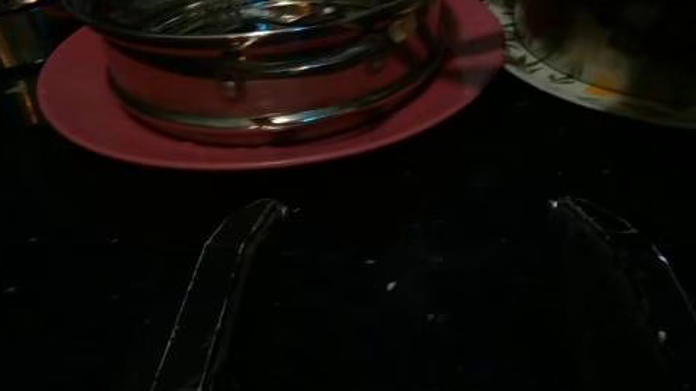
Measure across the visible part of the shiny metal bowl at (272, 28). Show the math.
Real size ≈ 12.5 cm
Edge pixels: (109, 48), (433, 10)
Size in the image = √((433 − 109)² + (48 − 10)²) = 326 px
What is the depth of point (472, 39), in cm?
27.3
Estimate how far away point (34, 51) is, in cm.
32.0
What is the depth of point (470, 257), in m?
0.185
